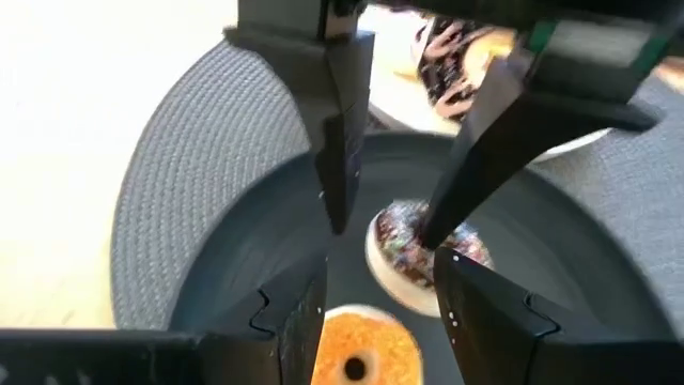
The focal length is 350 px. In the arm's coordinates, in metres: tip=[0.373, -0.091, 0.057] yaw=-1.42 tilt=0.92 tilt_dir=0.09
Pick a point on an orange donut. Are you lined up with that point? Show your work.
Orange donut: at (358, 344)
Where the gripper would land if lowered vertically: (372, 267)
Error right in the image ≈ -0.003 m
Error up in the image ≈ -0.020 m
Image right, in the arm's axes = (cos(yaw), sin(yaw)) = (cos(-1.42), sin(-1.42)) = (0.150, -0.989)
Image up, in the arm's axes = (-sin(yaw), cos(yaw)) = (0.989, 0.150)
Move = error right × image right + error up × image up = -0.003 × (0.150, -0.989) + (-0.020) × (0.989, 0.150) = (-0.020, 0.000) m
Goal = tip + move = (0.373, -0.091) + (-0.020, 0.000) = (0.353, -0.091) m
Length of the move = √((-0.020)² + 0.000²) = 0.02000 m
Lined up (within 0.02 m)? 0.02000 ≥ 0.02, so no
